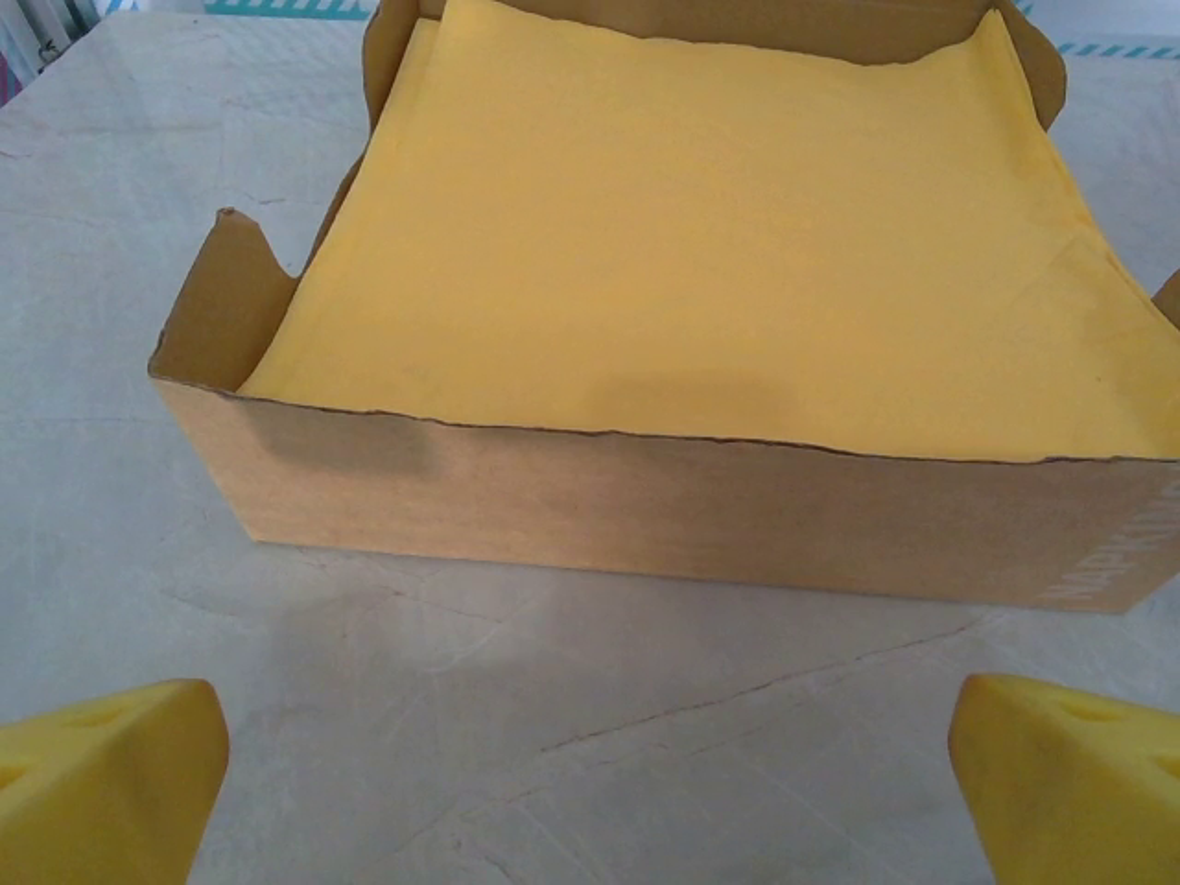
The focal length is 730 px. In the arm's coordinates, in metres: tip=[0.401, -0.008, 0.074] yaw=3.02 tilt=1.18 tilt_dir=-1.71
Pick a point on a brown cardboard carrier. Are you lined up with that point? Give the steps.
Brown cardboard carrier: at (1059, 533)
Going straight down, the gripper lands at: (573, 830)
Gap right in the image ≈ 0.093 m
Gap up in the image ≈ 0.043 m
Image right, in the arm's axes = (cos(yaw), sin(yaw)) = (cos(3.02), sin(3.02)) = (-0.993, 0.121)
Image up, in the arm's axes = (-sin(yaw), cos(yaw)) = (-0.121, -0.993)
Move = gap right * image right + gap up * image up = 0.093 * (-0.993, 0.121) + 0.043 * (-0.121, -0.993) = (-0.098, -0.031) m
New position = tip + move = (0.401, -0.008) + (-0.098, -0.031) = (0.303, -0.039) m
Length of the move = sqrt((-0.098)^2 + (-0.031)^2) = 0.103 m
Lined up (within 0.02 m)? 0.103 >= 0.02, so no
